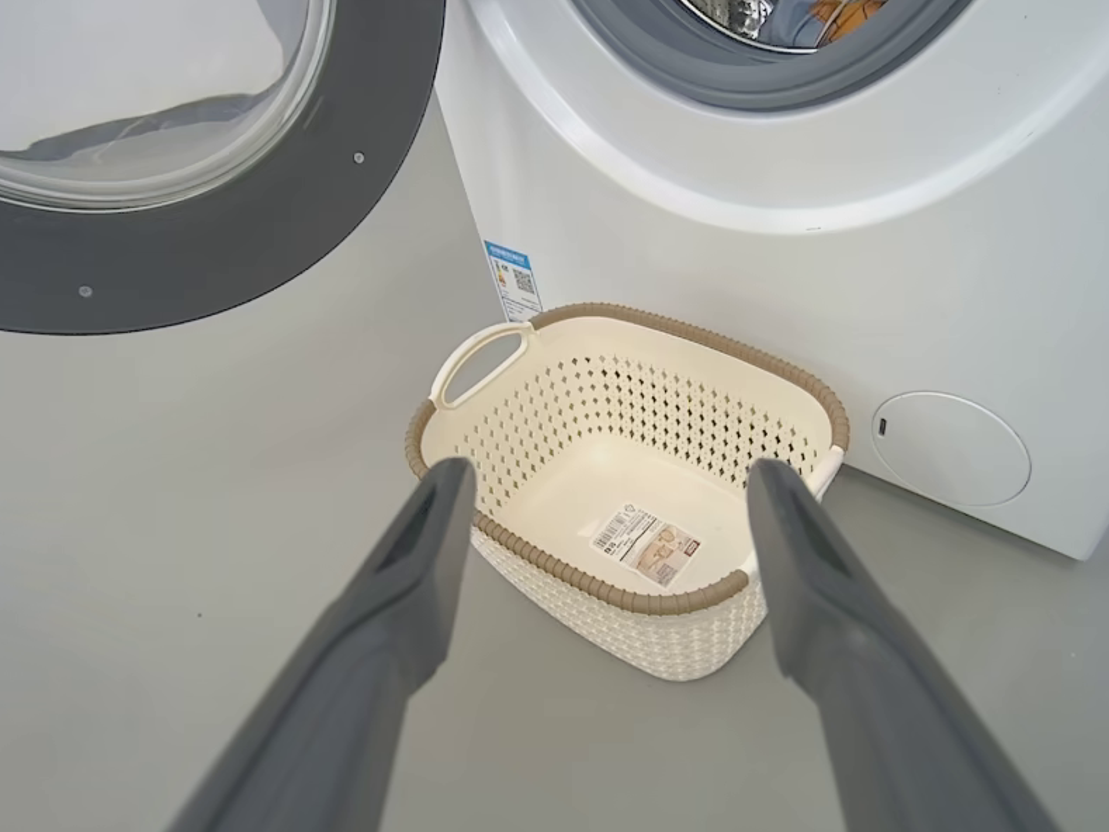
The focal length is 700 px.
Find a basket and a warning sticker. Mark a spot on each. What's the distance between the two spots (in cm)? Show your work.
Basket: pixel (610, 429), depth: about 62.5 cm
Warning sticker: pixel (641, 541), depth: about 54.3 cm
Gap in the image plane: about 8.3 cm
Depth gap = 62.5 - 54.3 = 8.2 cm
Total distance = sqrt(gap in the image plane^2 + depth gap^2) = sqrt(8.3^2 + 8.2^2) = 11.7 cm
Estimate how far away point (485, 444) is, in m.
0.552
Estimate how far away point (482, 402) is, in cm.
54.2
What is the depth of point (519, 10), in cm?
49.7
